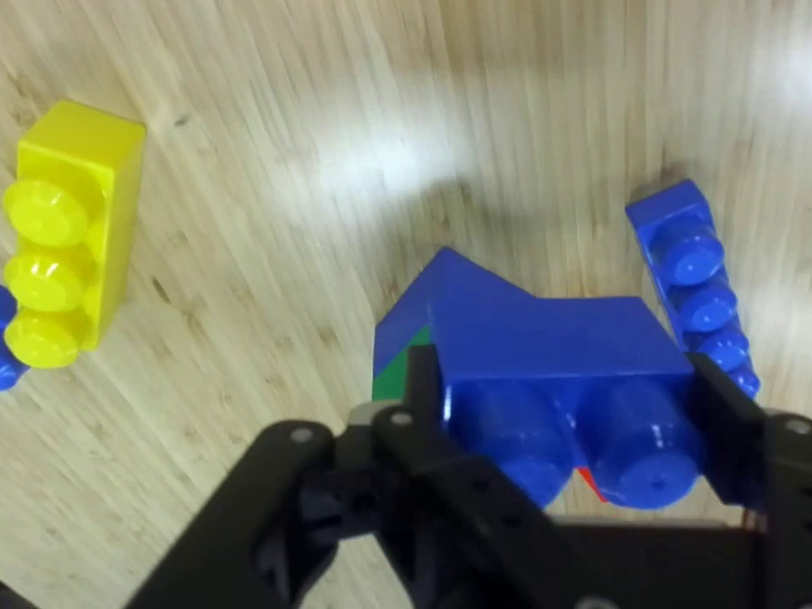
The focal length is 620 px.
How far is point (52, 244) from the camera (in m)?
0.219
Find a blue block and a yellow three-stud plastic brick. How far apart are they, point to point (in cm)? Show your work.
Blue block: pixel (672, 214), depth ≈ 26.9 cm
Yellow three-stud plastic brick: pixel (69, 197), depth ≈ 21.2 cm
Gap across the image ≈ 22.6 cm
Depth gap = 26.9 − 21.2 = 5.7 cm
Straight-line distance = √(gap across the image² + depth gap²) = √(22.6² + 5.7²) = 23.3 cm
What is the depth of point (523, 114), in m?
0.256
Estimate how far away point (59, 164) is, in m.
0.216
